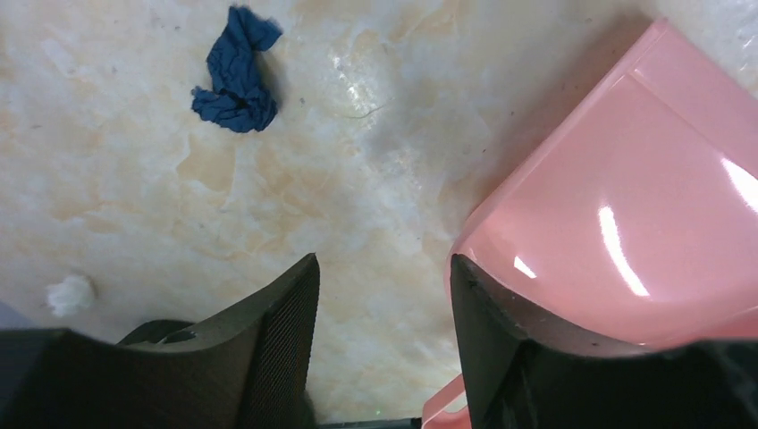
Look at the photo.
Input: The small dark blue scrap, left of the hand or right of it?
Output: left
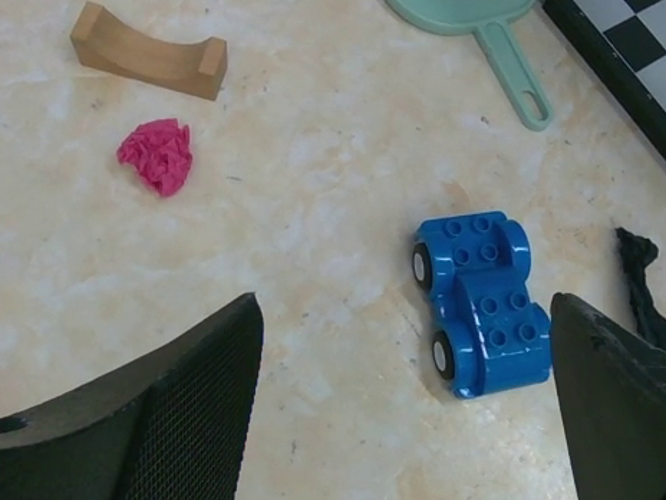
Input: The blue toy, left of the hand or right of it?
Output: right
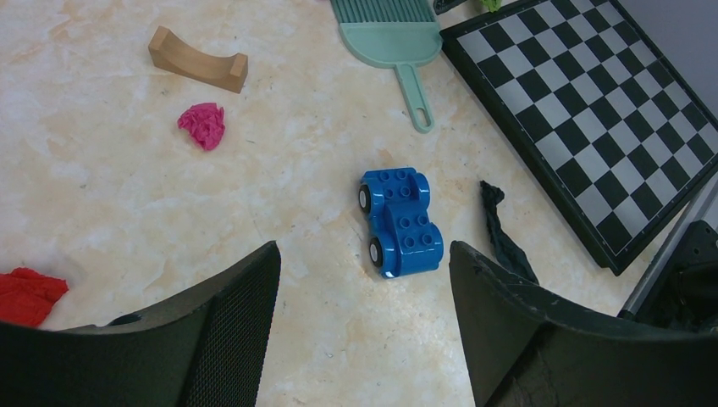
Input: The blue toy, left of the hand or right of it?
Output: right
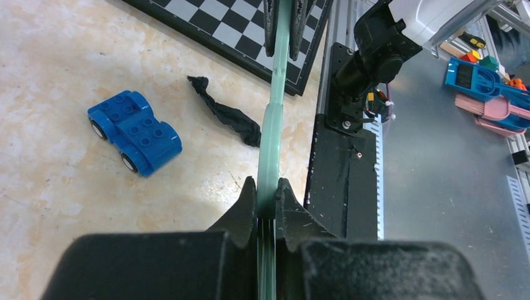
Input: The chequered board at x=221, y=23, left of the hand or right of it?
Output: left
